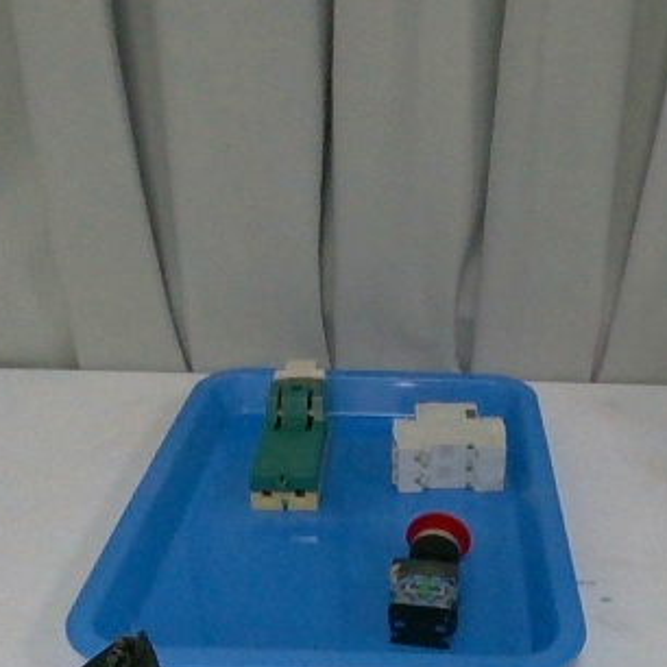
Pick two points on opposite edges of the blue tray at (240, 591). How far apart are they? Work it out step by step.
Real span ≈ 25.8 cm
Edge pixels: (122, 517), (564, 534)
Span in pixels = √((564 - 122)² + (534 - 517)²) = 442 px
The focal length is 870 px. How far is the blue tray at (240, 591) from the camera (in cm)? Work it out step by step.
Distance = focal length × real span / span in pixels = 870 × 25.8 / 442 = 50.8 cm
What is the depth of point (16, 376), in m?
0.743
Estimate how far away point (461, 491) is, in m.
0.591
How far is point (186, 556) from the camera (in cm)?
52.7
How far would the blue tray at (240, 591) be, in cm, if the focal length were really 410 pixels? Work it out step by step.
Distance = focal length × real span / span in pixels = 410 × 25.8 / 442 = 23.9 cm
